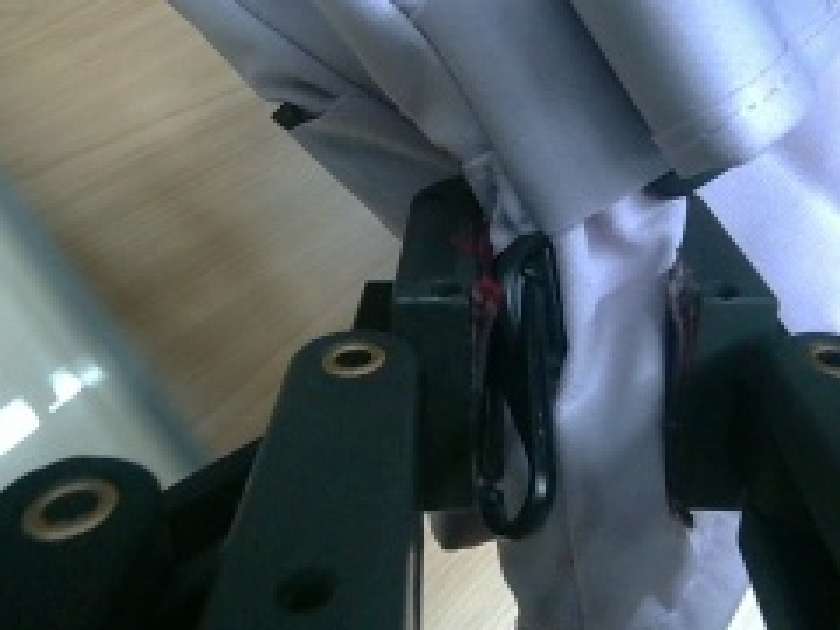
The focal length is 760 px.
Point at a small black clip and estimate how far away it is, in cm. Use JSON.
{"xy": [523, 351], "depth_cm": 8.4}
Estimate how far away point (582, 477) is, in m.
0.08
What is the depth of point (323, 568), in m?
0.05
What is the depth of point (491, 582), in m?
0.22
